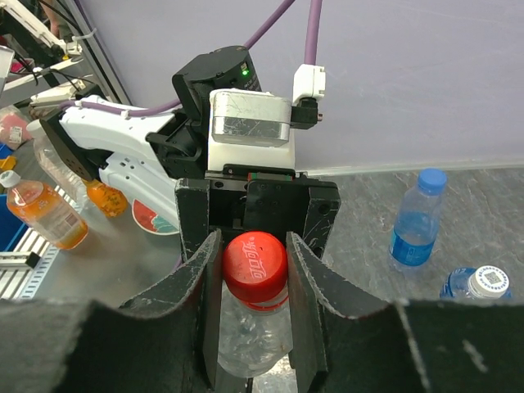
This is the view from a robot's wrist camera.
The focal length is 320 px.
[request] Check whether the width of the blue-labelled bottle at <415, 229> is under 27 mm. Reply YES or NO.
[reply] NO
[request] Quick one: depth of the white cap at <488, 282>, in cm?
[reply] 32.1 cm
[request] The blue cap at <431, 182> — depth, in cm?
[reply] 39.8 cm
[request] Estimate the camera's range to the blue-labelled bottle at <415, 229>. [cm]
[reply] 45.5 cm
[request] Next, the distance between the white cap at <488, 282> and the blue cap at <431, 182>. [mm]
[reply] 132 mm
